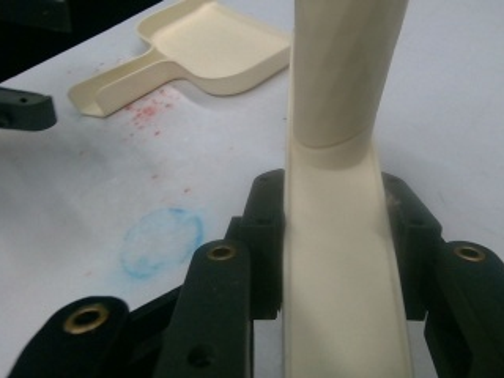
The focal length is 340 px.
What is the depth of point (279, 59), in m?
0.272
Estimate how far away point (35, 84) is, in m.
0.327
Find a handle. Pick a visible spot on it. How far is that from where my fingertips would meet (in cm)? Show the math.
Where the fingertips would meet: at (325, 208), depth: about 11.2 cm
Handle: at (101, 95), depth: about 26.6 cm
Ahead = object depth - fingertip depth = 26.6 - 11.2 = 15.4 cm
Right of the fingertips: about -16.3 cm
Down from the fingertips: about -8.0 cm
Straight-line distance = sqrt(ahead^2 + right^2 + down^2) = sqrt(15.4^2 + (-16.3)^2 + (-8.0)^2) = 23.8 cm
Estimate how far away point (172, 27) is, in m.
0.358
